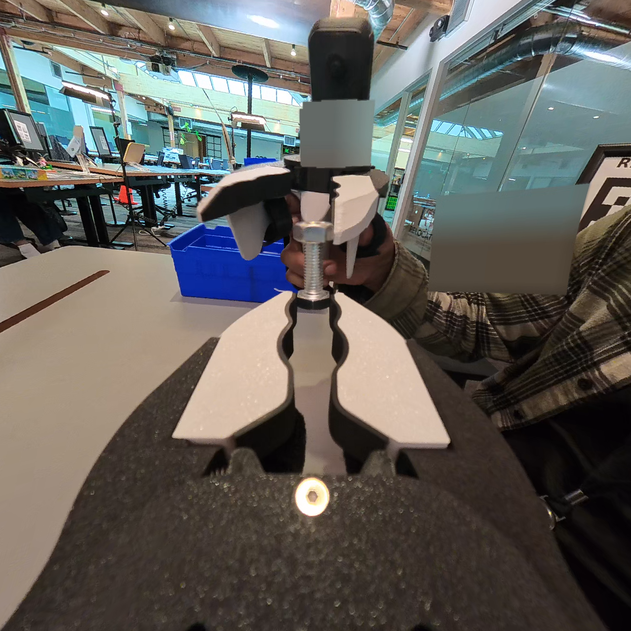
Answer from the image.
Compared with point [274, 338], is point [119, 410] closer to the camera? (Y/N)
N.
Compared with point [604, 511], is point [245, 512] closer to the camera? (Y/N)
Y.
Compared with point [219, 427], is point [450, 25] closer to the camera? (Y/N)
N.
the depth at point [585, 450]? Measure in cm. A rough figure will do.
Around 26 centimeters.
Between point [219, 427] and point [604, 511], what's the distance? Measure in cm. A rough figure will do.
Around 36 centimeters.
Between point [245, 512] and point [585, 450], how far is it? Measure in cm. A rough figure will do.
Around 37 centimeters.
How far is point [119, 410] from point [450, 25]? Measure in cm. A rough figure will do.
Around 469 centimeters.
